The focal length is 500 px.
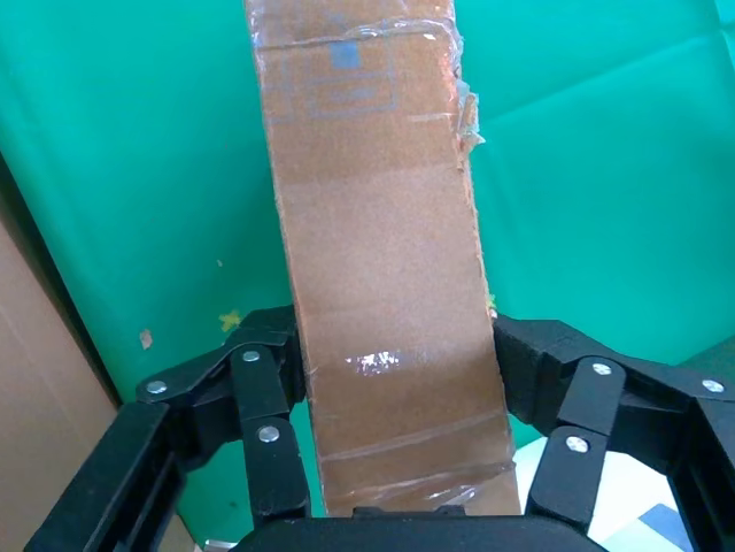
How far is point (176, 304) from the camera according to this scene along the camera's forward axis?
34.9cm

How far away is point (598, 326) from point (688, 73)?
225mm

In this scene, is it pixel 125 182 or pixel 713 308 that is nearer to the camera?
pixel 125 182

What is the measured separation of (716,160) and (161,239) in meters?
0.468

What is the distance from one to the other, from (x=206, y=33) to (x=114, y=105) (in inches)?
3.00

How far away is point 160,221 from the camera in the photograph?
1.110 feet

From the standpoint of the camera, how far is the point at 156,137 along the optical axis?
329 mm

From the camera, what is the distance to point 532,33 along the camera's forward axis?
0.386 meters

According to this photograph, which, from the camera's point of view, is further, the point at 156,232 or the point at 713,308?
the point at 713,308

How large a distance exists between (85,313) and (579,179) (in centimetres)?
39.1

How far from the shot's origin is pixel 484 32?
37.6cm

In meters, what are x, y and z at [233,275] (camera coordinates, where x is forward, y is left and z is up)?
(0.355, 0.096, 0.000)

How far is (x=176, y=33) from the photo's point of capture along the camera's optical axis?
321 millimetres

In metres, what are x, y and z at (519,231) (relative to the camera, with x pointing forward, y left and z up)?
(0.409, -0.123, 0.036)

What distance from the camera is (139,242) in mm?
337

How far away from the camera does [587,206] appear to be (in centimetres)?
42.2
